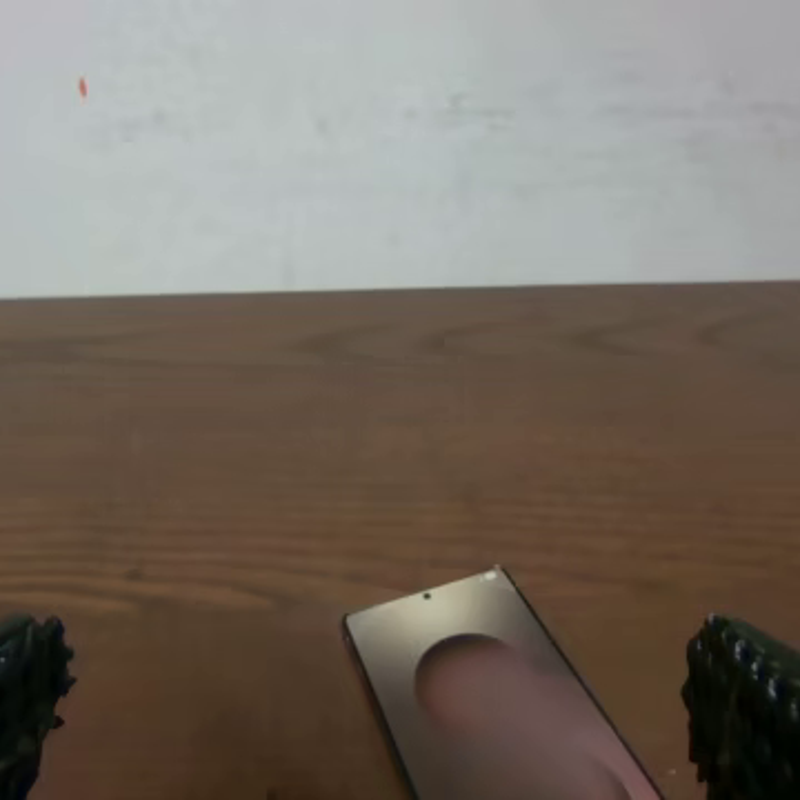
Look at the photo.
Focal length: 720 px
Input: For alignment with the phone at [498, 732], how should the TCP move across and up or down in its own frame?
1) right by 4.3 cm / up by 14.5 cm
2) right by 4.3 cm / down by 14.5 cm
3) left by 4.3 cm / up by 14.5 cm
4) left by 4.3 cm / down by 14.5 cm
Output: 2)
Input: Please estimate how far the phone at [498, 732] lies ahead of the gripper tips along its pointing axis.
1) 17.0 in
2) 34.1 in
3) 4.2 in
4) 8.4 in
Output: 3)
